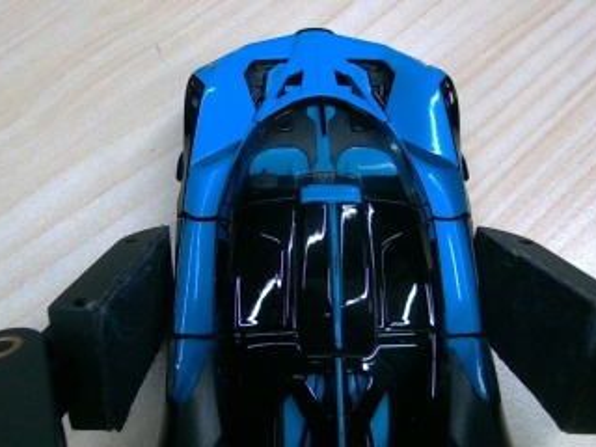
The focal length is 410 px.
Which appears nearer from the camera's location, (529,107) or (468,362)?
(468,362)

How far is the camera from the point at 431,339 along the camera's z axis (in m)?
0.072

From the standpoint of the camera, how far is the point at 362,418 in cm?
6.7

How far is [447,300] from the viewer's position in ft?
0.245

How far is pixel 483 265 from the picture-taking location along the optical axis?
0.084 meters

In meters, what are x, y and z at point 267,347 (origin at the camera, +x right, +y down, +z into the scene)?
(-0.005, 0.021, 0.070)

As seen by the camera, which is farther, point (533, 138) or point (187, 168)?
point (533, 138)

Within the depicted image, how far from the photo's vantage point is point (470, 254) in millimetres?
78

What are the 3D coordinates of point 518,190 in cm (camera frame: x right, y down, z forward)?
(6.3, -0.9, 11.7)

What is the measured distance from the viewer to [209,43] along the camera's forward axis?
136 mm

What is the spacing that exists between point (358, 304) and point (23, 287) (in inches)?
3.65

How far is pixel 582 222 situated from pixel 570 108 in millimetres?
38

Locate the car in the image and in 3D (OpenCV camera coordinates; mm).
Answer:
[323,140], at (5, -17, 83)

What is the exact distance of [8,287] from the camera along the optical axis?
107 millimetres

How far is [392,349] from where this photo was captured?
2.77 inches

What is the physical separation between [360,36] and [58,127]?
0.337 ft

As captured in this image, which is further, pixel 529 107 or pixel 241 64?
pixel 529 107

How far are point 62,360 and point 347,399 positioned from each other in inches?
1.80
